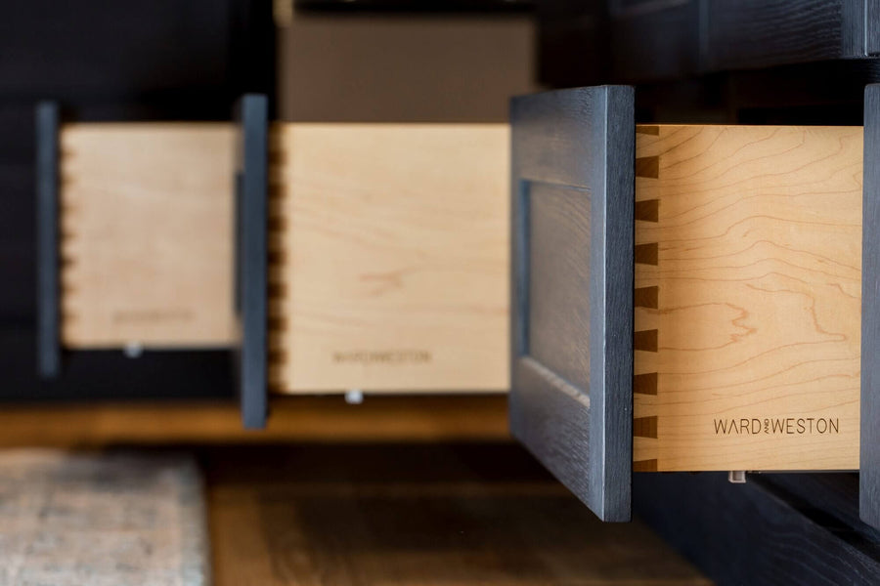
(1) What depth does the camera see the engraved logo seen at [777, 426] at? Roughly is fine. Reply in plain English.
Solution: The distance from the camera to the engraved logo seen at [777, 426] is 1.3 m.
